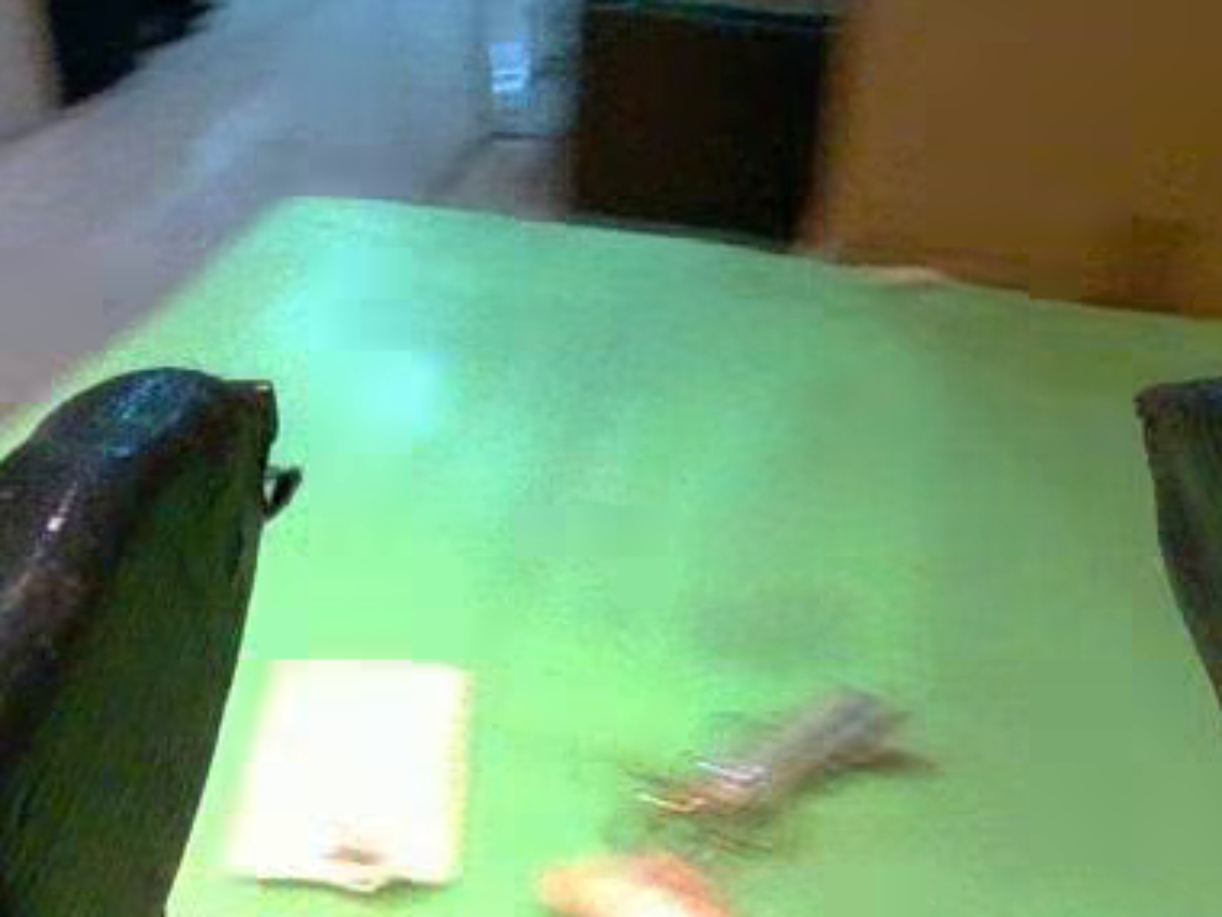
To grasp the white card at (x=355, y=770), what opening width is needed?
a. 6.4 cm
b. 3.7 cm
a

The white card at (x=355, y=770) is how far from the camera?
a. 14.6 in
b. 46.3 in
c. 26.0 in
a

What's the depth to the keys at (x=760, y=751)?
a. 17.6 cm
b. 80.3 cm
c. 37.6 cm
c

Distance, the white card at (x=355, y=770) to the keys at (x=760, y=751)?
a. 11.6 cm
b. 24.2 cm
a

